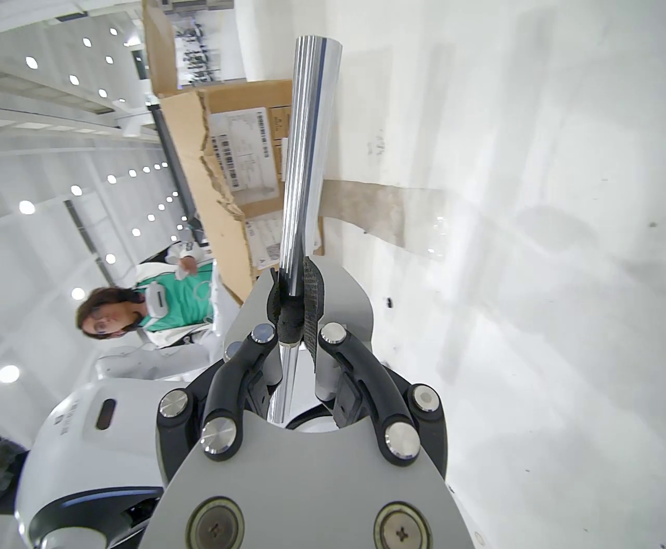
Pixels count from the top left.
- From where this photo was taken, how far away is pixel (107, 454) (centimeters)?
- Approximately 38.4 centimeters.
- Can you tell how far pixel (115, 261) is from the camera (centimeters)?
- It's 438.6 centimeters away.
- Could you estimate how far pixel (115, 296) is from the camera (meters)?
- 1.071 meters, roughly.
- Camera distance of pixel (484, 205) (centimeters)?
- Depth: 11.8 centimeters.
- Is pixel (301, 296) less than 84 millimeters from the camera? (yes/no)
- No.
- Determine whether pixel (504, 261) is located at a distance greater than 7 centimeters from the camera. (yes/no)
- Yes.
